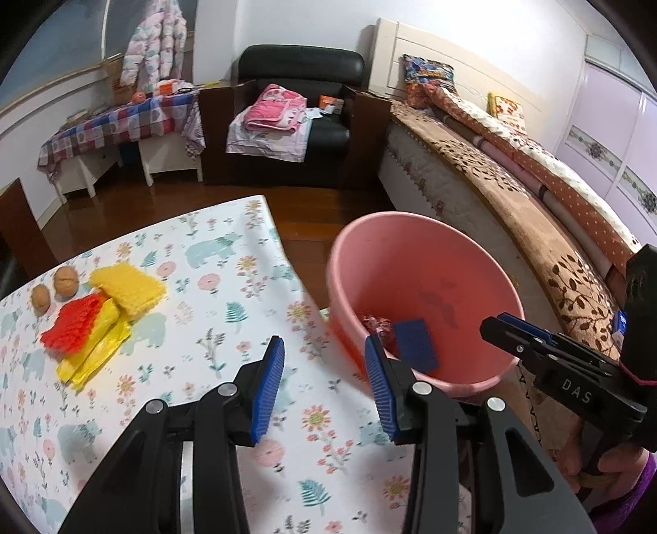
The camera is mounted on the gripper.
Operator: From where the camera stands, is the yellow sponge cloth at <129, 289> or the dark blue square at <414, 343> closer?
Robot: yellow sponge cloth
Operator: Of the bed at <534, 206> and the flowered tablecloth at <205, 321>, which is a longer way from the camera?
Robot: bed
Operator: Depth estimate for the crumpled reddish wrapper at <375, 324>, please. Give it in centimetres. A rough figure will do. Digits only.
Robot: 36
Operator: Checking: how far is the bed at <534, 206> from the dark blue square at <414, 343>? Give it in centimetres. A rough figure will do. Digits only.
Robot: 53
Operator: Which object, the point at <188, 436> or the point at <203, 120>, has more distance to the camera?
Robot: point at <203, 120>
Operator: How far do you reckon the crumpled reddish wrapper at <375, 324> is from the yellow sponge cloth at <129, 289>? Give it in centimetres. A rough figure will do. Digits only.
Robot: 32
